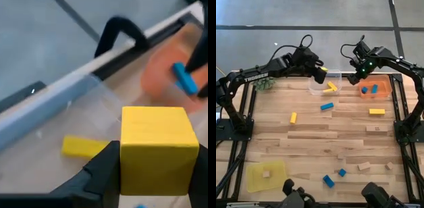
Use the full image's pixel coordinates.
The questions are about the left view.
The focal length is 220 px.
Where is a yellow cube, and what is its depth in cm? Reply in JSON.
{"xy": [158, 147], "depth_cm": 8.3}
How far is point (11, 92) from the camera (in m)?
1.206
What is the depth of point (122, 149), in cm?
8.3
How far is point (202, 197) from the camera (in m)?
0.079
